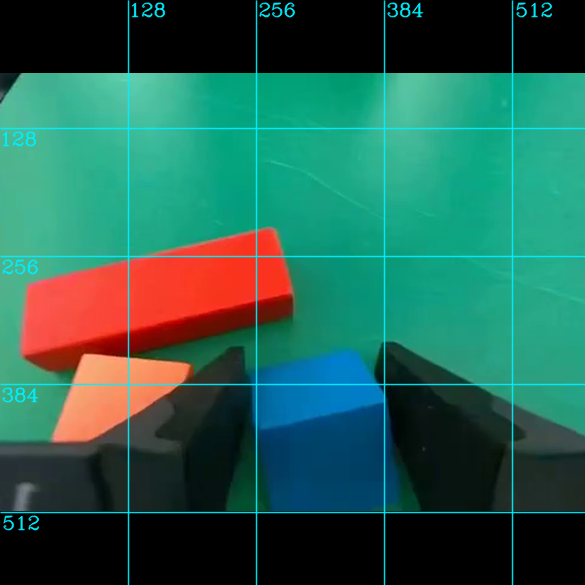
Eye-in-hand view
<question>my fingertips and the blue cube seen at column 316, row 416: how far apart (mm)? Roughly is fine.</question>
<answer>21mm.</answer>
